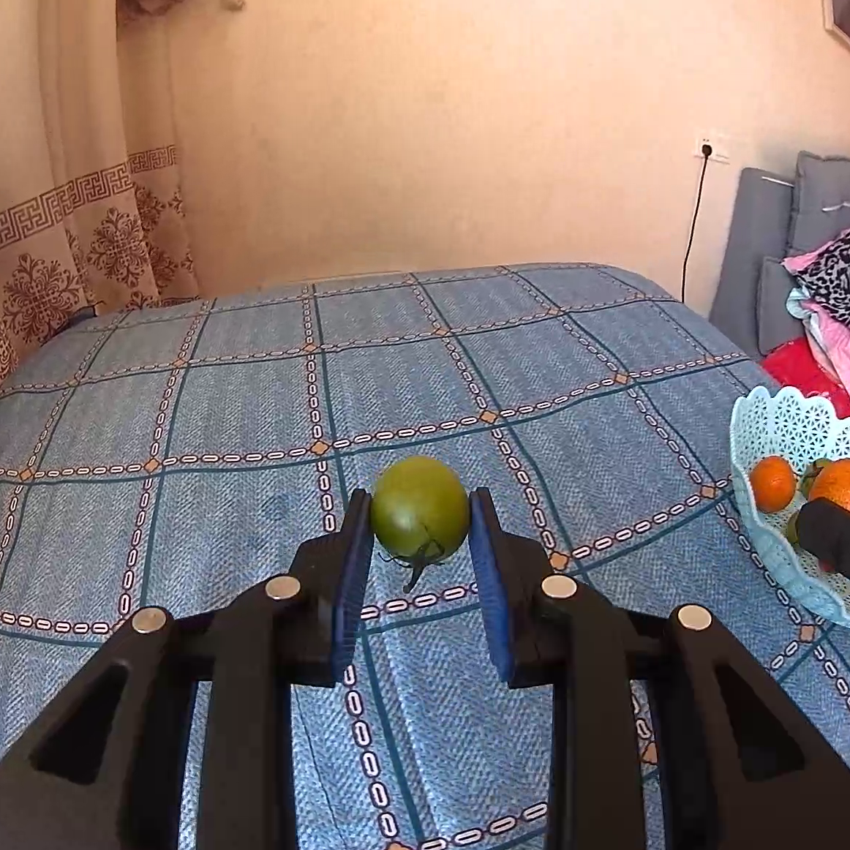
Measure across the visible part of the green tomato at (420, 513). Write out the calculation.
True size ≈ 2.9 cm
Edges: (393, 462), (445, 559)
Size in pixels = √((445 - 393)² + (559 - 462)²) = 110 px
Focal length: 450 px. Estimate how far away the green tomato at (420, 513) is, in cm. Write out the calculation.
Distance = focal length · true size / size in pixels = 450 · 2.9 / 110 = 11.9 cm
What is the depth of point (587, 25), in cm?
84.1
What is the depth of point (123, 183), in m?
0.57
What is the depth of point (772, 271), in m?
1.11
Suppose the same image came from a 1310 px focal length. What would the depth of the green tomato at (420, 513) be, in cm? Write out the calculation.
Distance = focal length · true size / size in pixels = 1310 · 2.9 / 110 = 34.5 cm
